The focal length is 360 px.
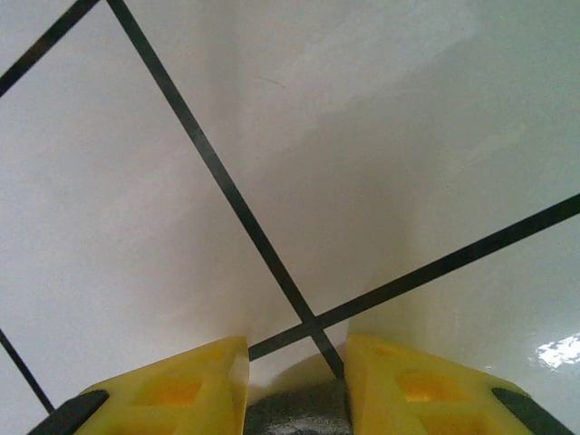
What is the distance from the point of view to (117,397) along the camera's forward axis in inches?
2.43

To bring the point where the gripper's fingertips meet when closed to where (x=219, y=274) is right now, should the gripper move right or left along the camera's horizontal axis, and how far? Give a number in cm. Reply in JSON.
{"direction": "left", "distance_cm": 2.1}

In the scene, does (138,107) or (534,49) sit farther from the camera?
(138,107)

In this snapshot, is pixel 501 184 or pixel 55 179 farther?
pixel 55 179

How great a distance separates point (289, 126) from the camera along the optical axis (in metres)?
0.084

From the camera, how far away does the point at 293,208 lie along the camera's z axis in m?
0.088

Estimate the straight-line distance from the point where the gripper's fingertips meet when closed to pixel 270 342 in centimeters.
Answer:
0.8

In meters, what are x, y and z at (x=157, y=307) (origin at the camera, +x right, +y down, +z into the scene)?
(-0.038, 0.025, 0.103)

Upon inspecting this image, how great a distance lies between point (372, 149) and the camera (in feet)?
0.266

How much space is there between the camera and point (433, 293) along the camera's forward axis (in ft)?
0.278

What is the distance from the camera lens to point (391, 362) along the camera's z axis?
2.87 inches

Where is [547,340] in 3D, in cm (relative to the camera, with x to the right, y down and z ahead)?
(5.9, 2.7, 8.1)

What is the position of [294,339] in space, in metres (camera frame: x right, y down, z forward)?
(0.001, 0.031, 0.095)

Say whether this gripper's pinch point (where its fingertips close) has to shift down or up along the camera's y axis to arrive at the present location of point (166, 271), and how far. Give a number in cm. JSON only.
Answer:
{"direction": "up", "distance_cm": 2.0}

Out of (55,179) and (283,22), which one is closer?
(283,22)

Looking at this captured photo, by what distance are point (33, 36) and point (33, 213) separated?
1.92 inches

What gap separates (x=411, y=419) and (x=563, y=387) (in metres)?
0.054

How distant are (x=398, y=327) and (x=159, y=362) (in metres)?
0.056

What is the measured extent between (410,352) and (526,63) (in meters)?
0.064

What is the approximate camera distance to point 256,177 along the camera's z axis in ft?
0.290

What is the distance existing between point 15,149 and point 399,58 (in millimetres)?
107

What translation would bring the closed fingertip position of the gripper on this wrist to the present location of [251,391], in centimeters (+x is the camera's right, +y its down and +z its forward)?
(-1.3, 1.4, 0.9)

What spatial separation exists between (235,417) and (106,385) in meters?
0.027

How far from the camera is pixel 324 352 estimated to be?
0.094 m

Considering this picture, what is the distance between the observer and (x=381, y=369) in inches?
2.75
